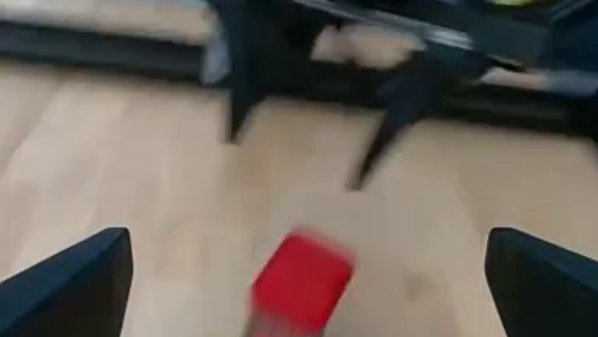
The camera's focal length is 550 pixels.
the spot at pixel (103, 297) observed depth	9.0 centimeters.
the spot at pixel (245, 93) z distance from camera	27.6 centimeters.
distance camera to the spot at pixel (81, 9)	62.0 centimeters.
farther item, the spot at pixel (19, 251) vs the spot at pixel (442, 194)	The spot at pixel (442, 194).
depth of the spot at pixel (479, 314)	43.3 centimeters.
dist the spot at pixel (479, 314) to the spot at pixel (19, 251)	34.9 centimeters.
depth to the spot at pixel (437, 282)	44.8 centimeters.
